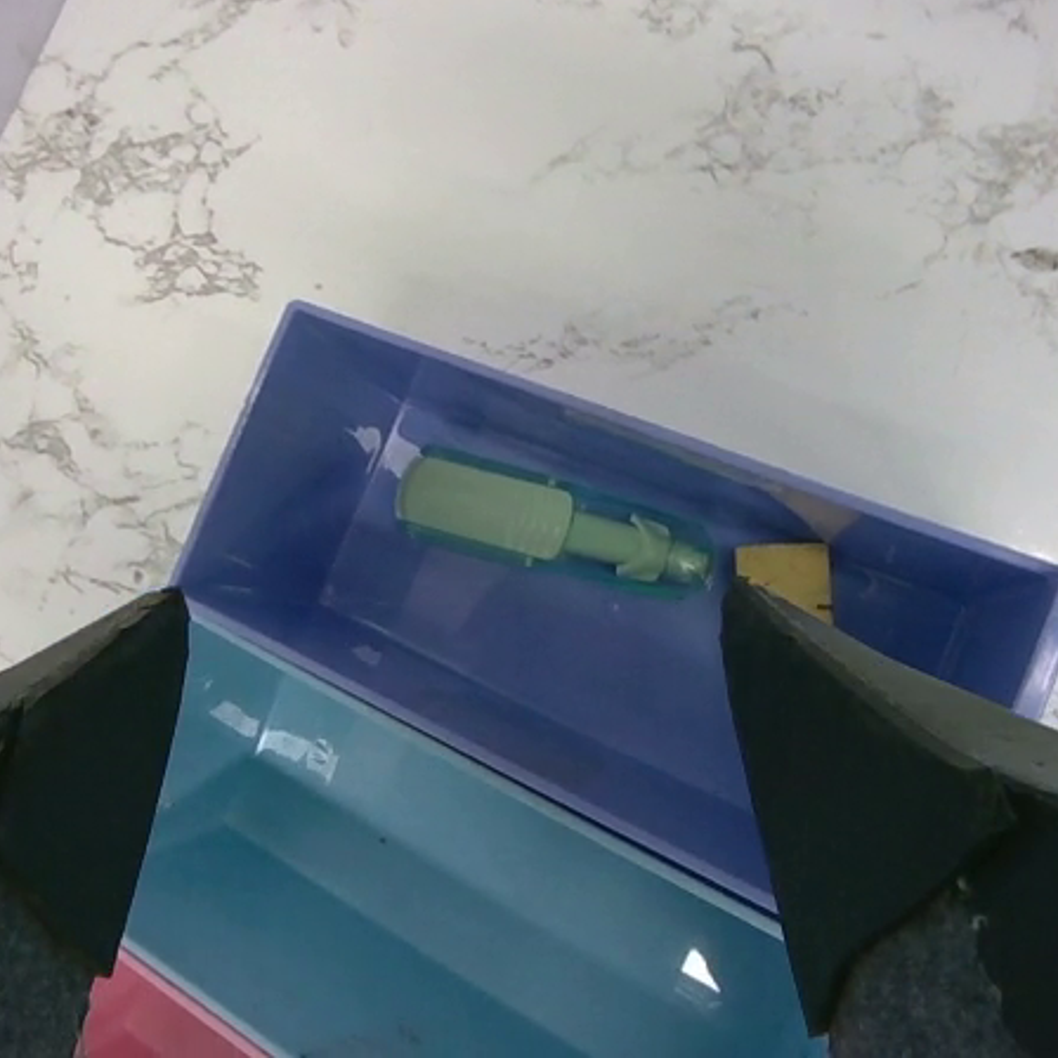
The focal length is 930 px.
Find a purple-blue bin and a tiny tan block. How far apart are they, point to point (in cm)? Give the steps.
Purple-blue bin: pixel (582, 686), depth ≈ 24.7 cm
Tiny tan block: pixel (792, 572), depth ≈ 22.1 cm
Difference across the image ≈ 5.7 cm
Depth difference = 24.7 - 22.1 = 2.6 cm
Total distance = √(difference across the image² + depth difference²) = √(5.7² + 2.6²) = 6.3 cm
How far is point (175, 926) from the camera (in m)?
0.230
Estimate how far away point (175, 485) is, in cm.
30.2
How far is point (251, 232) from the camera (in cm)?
30.5
